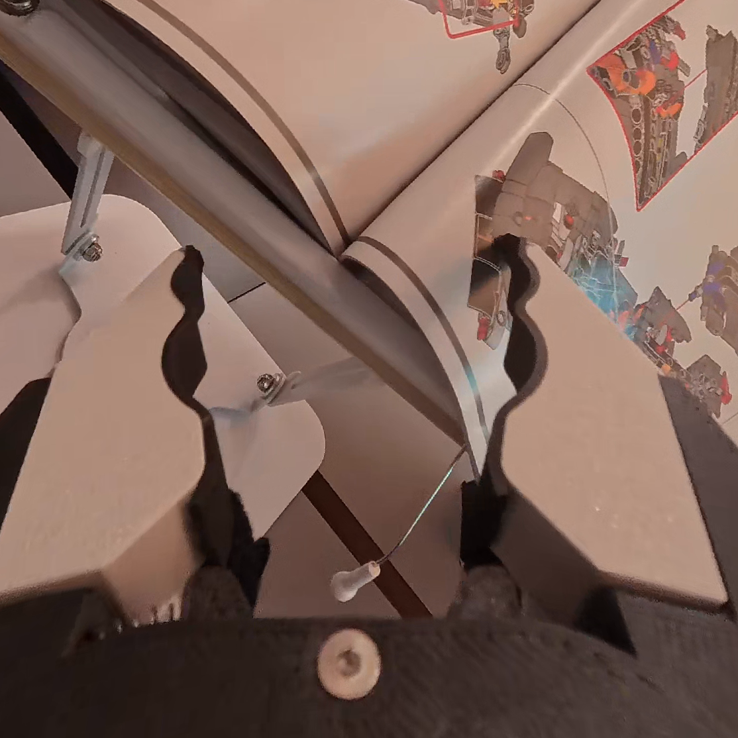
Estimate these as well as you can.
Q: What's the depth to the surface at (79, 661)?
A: 53 millimetres
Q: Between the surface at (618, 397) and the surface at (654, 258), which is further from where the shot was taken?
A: The surface at (654, 258)
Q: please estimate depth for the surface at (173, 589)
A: 73 millimetres
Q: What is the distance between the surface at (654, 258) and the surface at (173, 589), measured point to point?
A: 194 millimetres
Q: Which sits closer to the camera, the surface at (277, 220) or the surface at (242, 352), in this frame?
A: The surface at (277, 220)
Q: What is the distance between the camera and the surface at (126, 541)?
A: 66 millimetres
